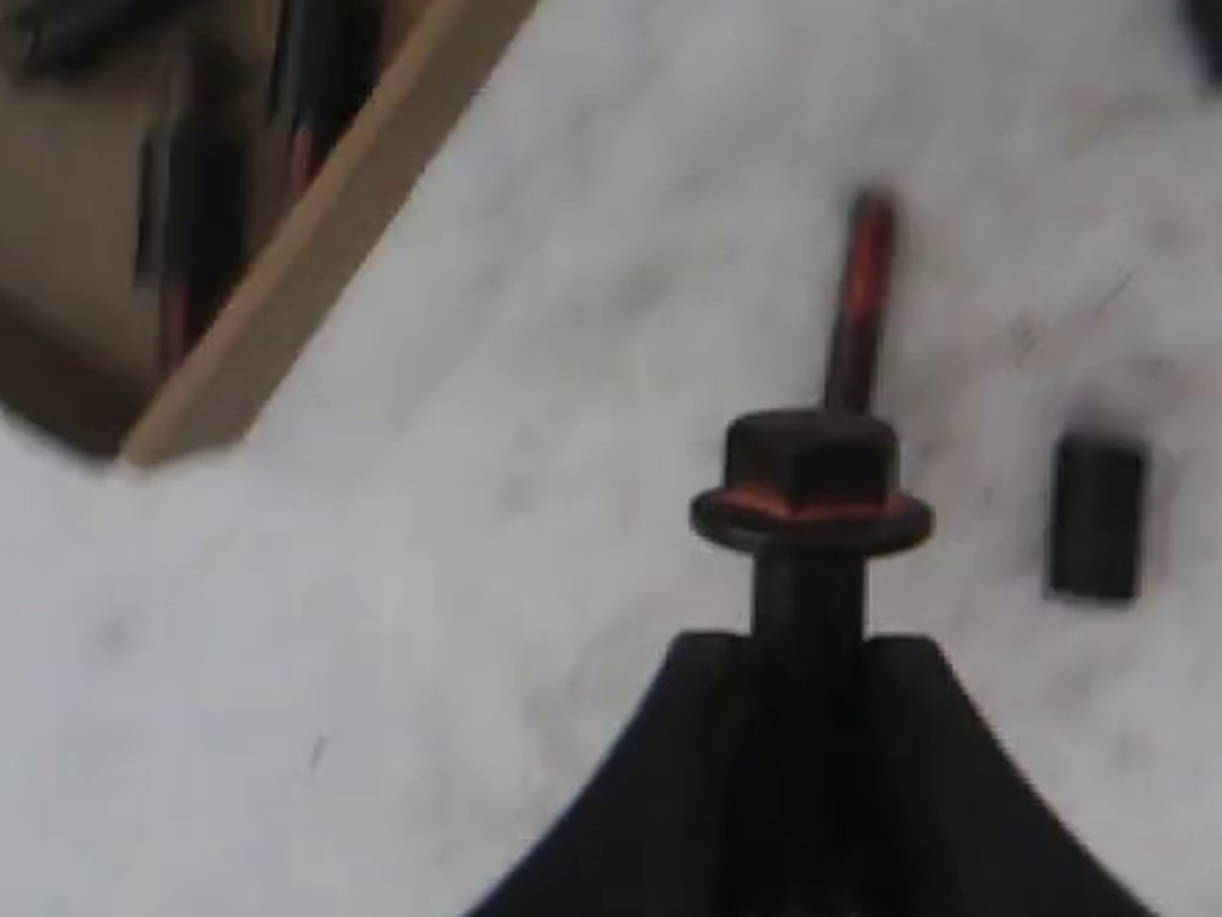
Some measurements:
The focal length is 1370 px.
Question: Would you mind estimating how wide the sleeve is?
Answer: 1.8 cm

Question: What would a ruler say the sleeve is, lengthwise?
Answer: 3.2 cm

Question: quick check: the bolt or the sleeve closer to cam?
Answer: The bolt

